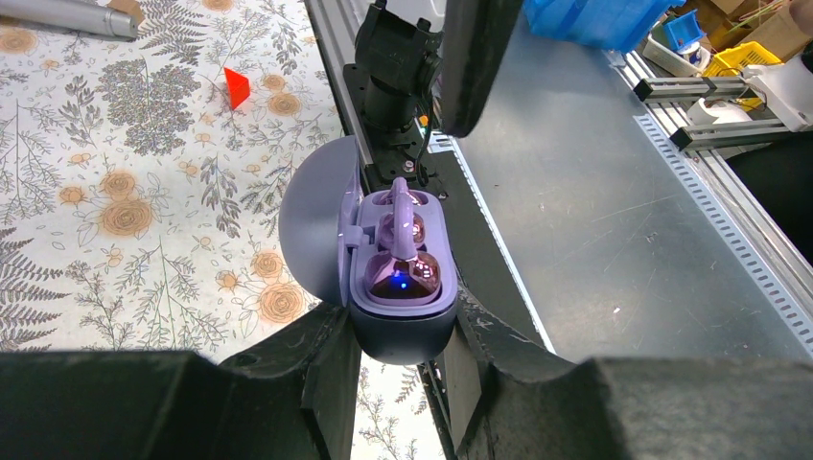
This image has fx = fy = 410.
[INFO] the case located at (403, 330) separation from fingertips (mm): 57
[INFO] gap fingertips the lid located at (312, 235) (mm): 59
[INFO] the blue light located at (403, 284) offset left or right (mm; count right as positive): 1
